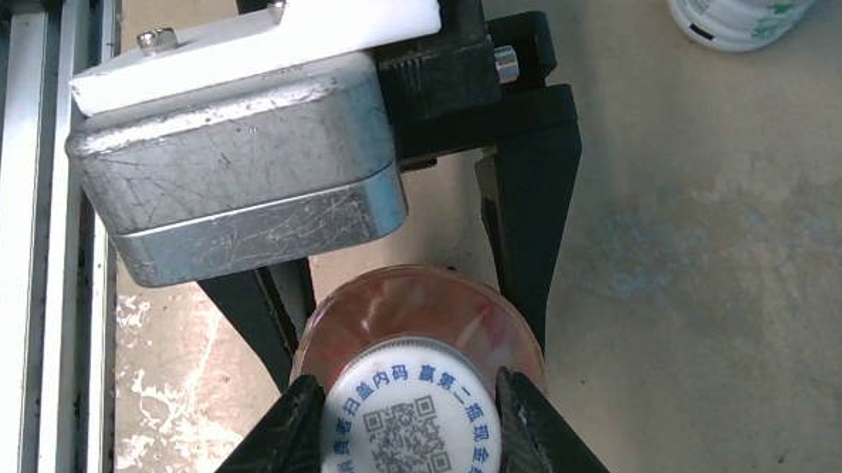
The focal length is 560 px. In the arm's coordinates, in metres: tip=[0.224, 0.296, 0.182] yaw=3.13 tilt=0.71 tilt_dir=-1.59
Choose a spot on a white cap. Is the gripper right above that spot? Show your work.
White cap: pixel (411, 425)
Spot straight below the gripper: (412, 402)
Gap right in the image ≈ -0.001 m
Gap up in the image ≈ -0.002 m
Image right, in the arm's axes = (cos(yaw), sin(yaw)) = (cos(3.13), sin(3.13)) = (-1.000, 0.012)
Image up, in the arm's axes = (-sin(yaw), cos(yaw)) = (-0.012, -1.000)
Move = gap right · image right + gap up · image up = -0.001 · (-1.000, 0.012) + (-0.002) · (-0.012, -1.000) = (0.001, 0.002) m
Target = tip + move = (0.224, 0.296) + (0.001, 0.002) = (0.225, 0.298) m
Length of the move = √(0.001² + 0.002²) = 0.002 m
Lined up (within 0.02 m)? 0.002 < 0.02, so yes
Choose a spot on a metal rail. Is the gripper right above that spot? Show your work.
Metal rail: pixel (31, 273)
Spot straight below the gripper: (412, 402)
Gap right in the image ≈ -0.199 m
Gap up in the image ≈ 0.046 m
Image right, in the arm's axes = (cos(yaw), sin(yaw)) = (cos(3.13), sin(3.13)) = (-1.000, 0.012)
Image up, in the arm's axes = (-sin(yaw), cos(yaw)) = (-0.012, -1.000)
Move = gap right · image right + gap up · image up = -0.199 · (-1.000, 0.012) + 0.046 · (-0.012, -1.000) = (0.198, -0.048) m
Target = tip + move = (0.224, 0.296) + (0.198, -0.048) = (0.422, 0.248) m
Length of the move = √(0.198² + (-0.048)²) = 0.204 m
Lined up (within 0.02 m)? 0.204 ≥ 0.02, so no
